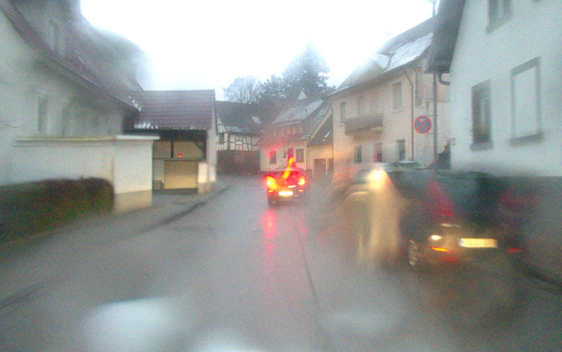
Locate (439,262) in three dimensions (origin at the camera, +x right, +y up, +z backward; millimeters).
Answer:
(2294, -1192, -7375)

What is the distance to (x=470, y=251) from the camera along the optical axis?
7298 millimetres

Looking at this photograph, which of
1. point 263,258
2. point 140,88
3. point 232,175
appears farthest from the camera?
point 232,175

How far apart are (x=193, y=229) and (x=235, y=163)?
4925 centimetres

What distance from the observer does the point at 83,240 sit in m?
10.2

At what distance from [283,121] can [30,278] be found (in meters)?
52.6

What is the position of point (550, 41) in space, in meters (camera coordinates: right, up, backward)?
(5.35, 2.54, -10.03)

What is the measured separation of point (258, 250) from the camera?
30.2ft

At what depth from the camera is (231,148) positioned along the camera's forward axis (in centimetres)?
6200

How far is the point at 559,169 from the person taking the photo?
389 inches

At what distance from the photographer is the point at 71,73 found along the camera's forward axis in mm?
18610

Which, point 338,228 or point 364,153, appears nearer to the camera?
point 338,228

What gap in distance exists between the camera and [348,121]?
36.3 m

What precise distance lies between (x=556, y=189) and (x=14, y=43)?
15366 mm

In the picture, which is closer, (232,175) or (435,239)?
(435,239)

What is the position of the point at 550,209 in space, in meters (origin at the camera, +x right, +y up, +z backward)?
(5.34, -0.64, -10.07)

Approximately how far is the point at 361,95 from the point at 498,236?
98.4ft

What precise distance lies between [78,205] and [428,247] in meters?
8.54

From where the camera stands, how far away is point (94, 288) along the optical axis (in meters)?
6.68

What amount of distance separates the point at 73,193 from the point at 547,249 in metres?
10.1

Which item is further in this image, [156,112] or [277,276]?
[156,112]

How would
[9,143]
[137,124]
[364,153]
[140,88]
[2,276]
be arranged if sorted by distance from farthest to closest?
[364,153] → [140,88] → [137,124] → [9,143] → [2,276]

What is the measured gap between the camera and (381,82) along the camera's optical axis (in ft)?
109
